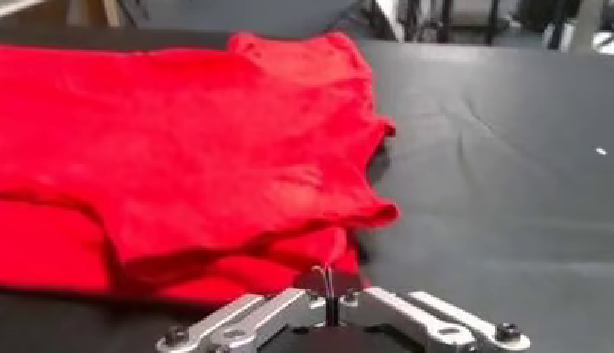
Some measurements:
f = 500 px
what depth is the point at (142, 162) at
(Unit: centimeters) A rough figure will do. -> Around 35 centimetres.
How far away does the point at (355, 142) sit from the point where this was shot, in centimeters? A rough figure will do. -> The camera is 36 centimetres from the point at (355, 142).
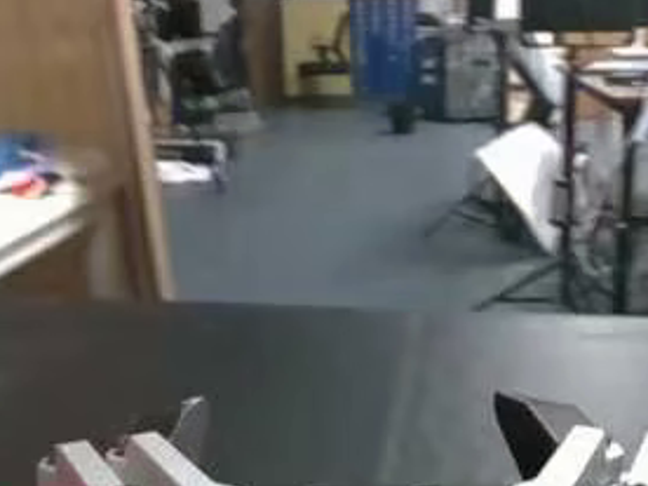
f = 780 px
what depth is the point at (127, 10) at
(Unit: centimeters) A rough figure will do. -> Around 105 centimetres.
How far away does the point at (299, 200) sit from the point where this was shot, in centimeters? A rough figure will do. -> The camera is 425 centimetres from the point at (299, 200).
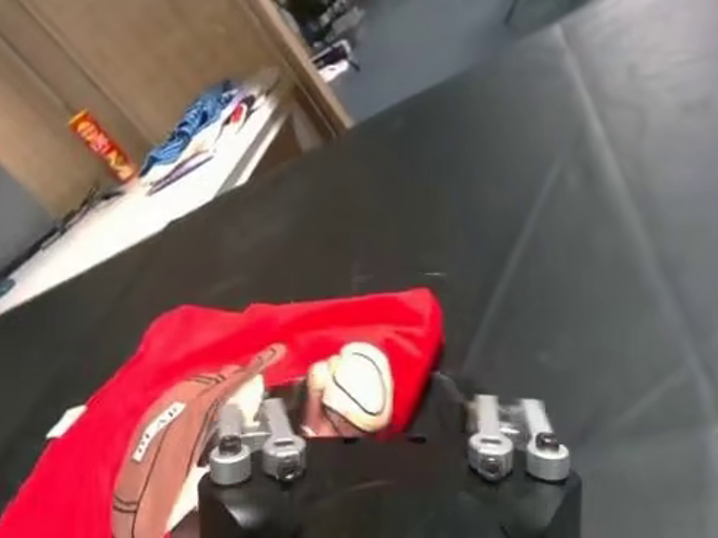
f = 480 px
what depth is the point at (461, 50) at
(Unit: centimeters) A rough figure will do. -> Around 311 centimetres.
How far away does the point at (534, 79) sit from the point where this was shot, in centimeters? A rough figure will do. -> The camera is 41 centimetres from the point at (534, 79).
